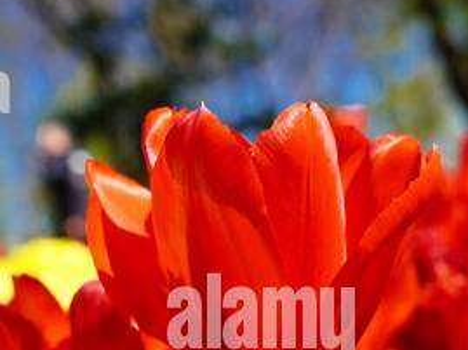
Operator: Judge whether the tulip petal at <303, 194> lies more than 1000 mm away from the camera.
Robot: no
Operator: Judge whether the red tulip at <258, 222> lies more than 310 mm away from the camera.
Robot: yes
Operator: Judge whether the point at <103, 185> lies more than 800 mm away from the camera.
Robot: no
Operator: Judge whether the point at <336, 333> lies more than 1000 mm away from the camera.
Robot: no
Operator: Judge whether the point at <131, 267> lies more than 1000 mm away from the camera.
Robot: no
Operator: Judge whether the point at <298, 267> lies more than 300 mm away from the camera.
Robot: yes
